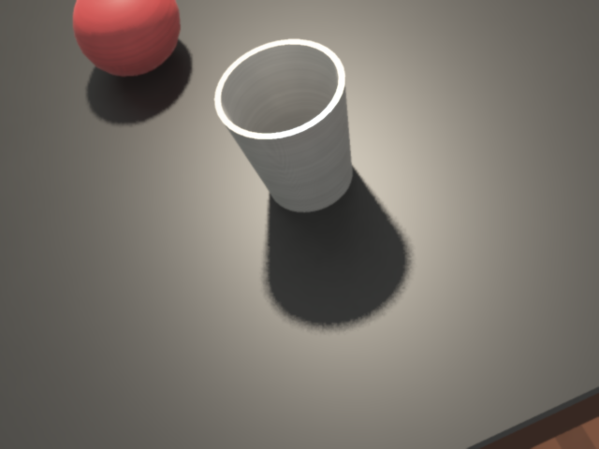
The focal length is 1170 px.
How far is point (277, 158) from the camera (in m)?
0.632
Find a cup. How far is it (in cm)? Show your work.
Pixel: (284, 104)
Edge pixels: (254, 49), (346, 190)
Span in the image = sqrt((346 - 254)^2 + (190 - 49)^2) = 168 px
True span: about 9.7 cm
Distance from the camera = focal length * true span / span in the image = 1170 * 9.7 / 168 = 67.6 cm
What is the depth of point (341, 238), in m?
0.665
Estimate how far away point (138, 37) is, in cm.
74.0
